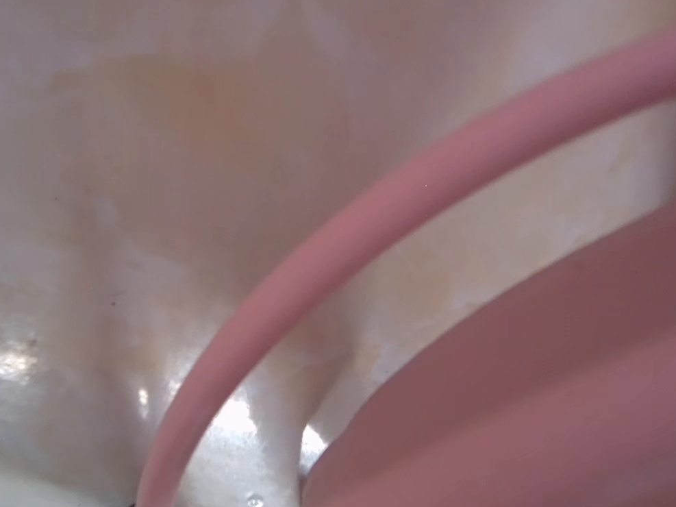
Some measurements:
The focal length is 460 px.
Prompt: Could you estimate how far the surface at (x=242, y=258) is from the camera?
A. 10.1 in
B. 3.0 in
C. 5.5 in
Response: B.

Prompt: Estimate the distance from the camera to the surface at (x=593, y=35).
A. 6.5 in
B. 13.4 in
C. 1.6 in
D. 3.2 in
Response: D.

Prompt: For this photo, is the surface at (x=28, y=138) or the surface at (x=298, y=481) closer to the camera?
A. the surface at (x=28, y=138)
B. the surface at (x=298, y=481)
Response: A.

Prompt: If I'm looking through this camera, how far away is the surface at (x=96, y=210)?
A. 1.5 in
B. 2.5 in
Response: B.

Prompt: the surface at (x=427, y=83) further than 6 in from cam
A. No
B. Yes
Response: A.

Prompt: How far away from the viewer does the surface at (x=232, y=134) sit?
A. 2.6 in
B. 1.8 in
Response: A.

Prompt: Using depth, how far is the surface at (x=593, y=35) from the surface at (x=427, y=83)?
A. 1.6 in
B. 1.1 in
Response: B.

